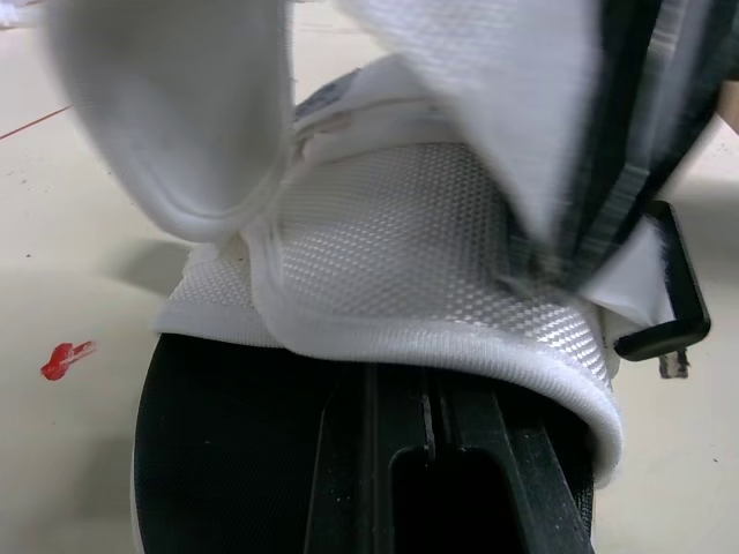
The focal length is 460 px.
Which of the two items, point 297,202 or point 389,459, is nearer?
point 389,459

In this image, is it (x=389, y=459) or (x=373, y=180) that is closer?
(x=389, y=459)

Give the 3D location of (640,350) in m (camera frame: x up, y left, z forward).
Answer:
(-0.013, -0.048, 0.082)

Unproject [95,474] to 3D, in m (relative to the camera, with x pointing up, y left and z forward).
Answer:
(-0.041, 0.058, 0.093)

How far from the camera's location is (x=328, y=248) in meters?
0.076

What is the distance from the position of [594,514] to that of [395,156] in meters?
0.079

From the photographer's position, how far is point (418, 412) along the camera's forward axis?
60 mm

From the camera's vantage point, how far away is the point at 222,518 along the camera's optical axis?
8.0 cm

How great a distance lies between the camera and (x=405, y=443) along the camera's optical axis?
0.057m

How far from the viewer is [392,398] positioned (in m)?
0.062

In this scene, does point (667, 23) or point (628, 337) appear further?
point (628, 337)

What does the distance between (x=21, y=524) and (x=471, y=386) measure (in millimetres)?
92

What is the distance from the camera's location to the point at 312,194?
0.287 feet

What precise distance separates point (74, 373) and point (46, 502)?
3.3cm

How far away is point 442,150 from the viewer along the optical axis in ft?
0.259

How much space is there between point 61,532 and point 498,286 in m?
0.094

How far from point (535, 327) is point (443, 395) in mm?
16

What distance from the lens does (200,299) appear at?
0.100 meters

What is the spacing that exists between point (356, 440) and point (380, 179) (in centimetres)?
4.5

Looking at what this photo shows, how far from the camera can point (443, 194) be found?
7.3 centimetres

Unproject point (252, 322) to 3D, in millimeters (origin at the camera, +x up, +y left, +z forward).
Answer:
(-9, 24, 89)
